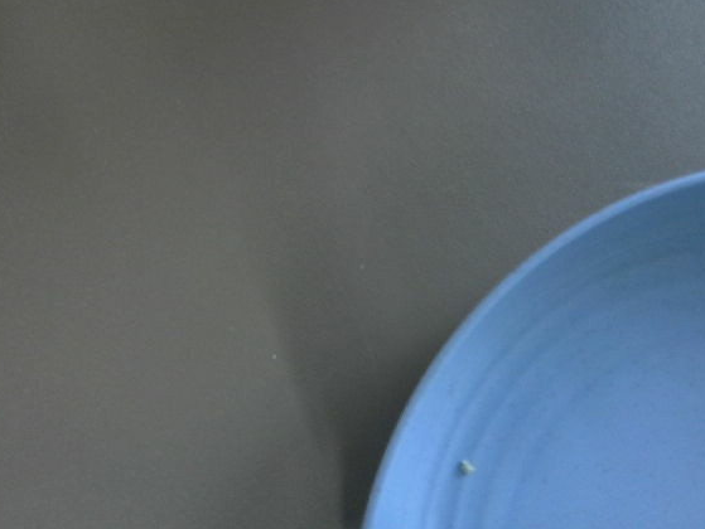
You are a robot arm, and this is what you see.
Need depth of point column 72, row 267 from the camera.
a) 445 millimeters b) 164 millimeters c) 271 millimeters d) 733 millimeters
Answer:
b)
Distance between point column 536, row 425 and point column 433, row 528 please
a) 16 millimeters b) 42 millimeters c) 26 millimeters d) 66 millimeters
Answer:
b)
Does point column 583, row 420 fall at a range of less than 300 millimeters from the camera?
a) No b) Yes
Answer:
b)
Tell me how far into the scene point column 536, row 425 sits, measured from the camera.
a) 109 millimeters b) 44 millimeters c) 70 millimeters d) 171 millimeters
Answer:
d)
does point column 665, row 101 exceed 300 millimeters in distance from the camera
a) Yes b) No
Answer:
b)
